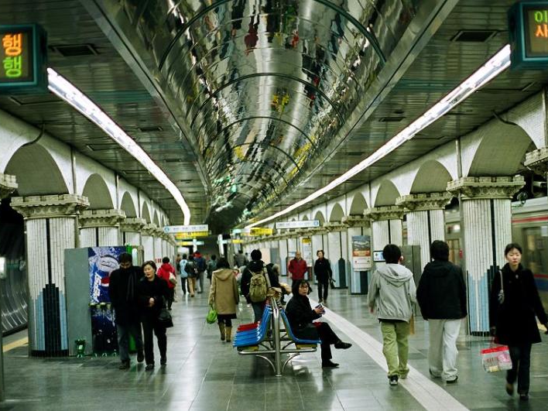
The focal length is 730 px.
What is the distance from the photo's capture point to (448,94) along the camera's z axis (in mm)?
9789

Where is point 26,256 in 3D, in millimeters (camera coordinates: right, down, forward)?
(-4337, 896, 12834)

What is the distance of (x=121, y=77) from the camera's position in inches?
313

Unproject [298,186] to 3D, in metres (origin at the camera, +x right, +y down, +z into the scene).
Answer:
(0.82, -0.63, 24.52)

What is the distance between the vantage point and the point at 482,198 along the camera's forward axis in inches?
535

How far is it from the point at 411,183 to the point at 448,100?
8034 millimetres

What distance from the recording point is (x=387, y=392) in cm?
798

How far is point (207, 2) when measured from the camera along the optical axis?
33.2 feet

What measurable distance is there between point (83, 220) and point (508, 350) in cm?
1303

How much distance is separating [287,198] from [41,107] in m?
20.9

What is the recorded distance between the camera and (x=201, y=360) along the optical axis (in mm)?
11036

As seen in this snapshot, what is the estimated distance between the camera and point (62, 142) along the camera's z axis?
12.9 m

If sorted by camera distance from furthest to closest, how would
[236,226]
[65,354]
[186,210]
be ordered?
[236,226]
[186,210]
[65,354]

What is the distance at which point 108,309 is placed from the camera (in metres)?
12.1

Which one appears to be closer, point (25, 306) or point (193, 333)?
point (193, 333)

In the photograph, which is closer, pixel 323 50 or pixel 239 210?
pixel 323 50

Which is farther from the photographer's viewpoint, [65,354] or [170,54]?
[65,354]

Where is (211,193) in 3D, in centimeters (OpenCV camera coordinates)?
(-231, -43, 2698)

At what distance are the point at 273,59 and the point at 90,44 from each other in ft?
24.7

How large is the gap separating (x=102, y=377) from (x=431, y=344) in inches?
176

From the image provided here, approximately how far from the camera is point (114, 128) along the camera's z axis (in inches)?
439

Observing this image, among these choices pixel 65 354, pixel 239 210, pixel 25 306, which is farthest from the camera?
pixel 239 210

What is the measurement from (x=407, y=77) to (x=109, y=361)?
21.3 feet
